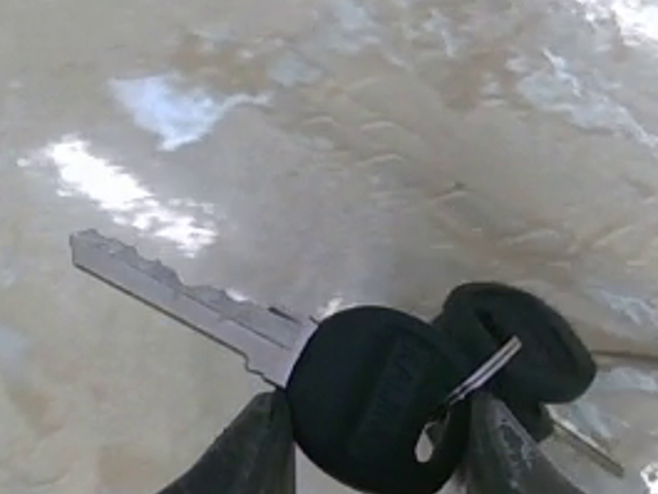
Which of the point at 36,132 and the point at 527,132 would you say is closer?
the point at 527,132

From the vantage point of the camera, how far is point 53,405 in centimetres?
23.0

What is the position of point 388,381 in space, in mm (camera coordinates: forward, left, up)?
(142, -9, -20)

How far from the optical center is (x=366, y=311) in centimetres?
14.4

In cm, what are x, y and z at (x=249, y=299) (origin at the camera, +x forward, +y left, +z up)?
(21.7, 1.7, -1.2)

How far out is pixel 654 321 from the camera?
0.20 metres

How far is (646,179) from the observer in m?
0.20

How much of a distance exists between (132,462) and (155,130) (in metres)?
0.08

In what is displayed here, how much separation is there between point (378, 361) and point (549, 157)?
0.08m

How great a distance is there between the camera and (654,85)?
195 millimetres

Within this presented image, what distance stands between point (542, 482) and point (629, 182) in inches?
4.29

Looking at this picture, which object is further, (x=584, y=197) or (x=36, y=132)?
(x=36, y=132)

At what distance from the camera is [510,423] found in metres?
0.13

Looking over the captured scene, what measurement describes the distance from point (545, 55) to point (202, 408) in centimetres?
10.8

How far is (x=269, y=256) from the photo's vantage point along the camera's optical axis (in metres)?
0.21

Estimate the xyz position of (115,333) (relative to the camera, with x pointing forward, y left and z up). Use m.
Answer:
(0.225, 0.048, -0.020)

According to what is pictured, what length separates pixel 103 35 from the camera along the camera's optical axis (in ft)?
0.71

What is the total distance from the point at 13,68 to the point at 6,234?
37 millimetres

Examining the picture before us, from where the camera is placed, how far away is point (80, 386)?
228 mm
